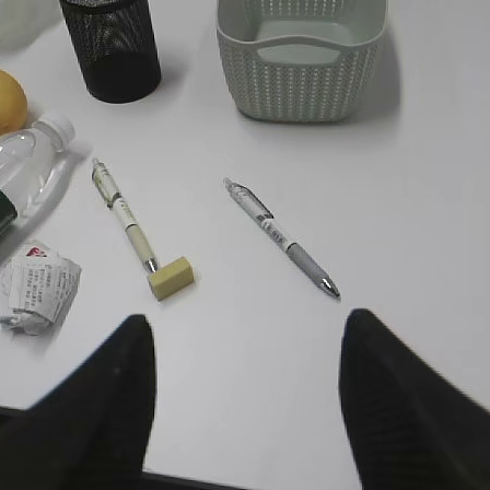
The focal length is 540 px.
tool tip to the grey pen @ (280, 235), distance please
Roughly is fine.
I estimate 12 inches.
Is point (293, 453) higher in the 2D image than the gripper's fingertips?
No.
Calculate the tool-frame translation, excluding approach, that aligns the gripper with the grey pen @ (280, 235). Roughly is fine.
It's 1 inch right and 4 inches down in the gripper's frame.
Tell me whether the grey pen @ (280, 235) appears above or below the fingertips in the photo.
In the photo, the grey pen @ (280, 235) is above the fingertips.
